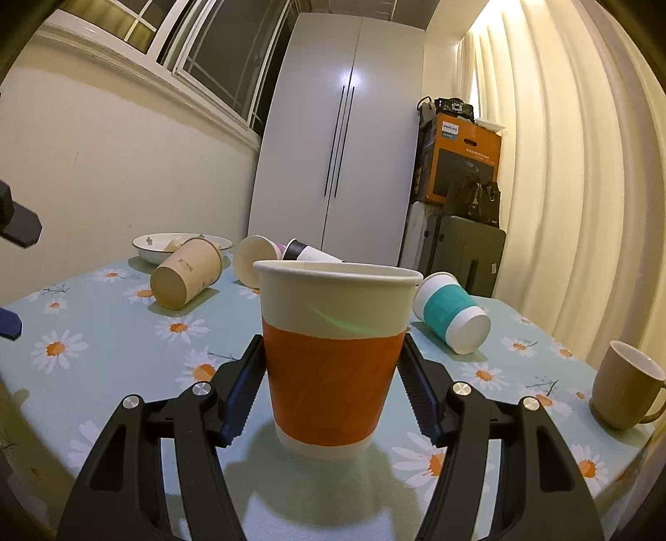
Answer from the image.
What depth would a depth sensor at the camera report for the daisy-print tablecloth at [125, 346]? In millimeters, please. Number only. 158
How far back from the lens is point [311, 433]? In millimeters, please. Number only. 93
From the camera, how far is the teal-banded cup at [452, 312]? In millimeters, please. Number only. 252
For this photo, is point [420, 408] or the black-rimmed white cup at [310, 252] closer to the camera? point [420, 408]
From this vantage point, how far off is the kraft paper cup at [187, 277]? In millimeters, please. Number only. 240
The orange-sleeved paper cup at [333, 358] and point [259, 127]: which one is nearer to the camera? orange-sleeved paper cup at [333, 358]
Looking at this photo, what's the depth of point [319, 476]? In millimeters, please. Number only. 100
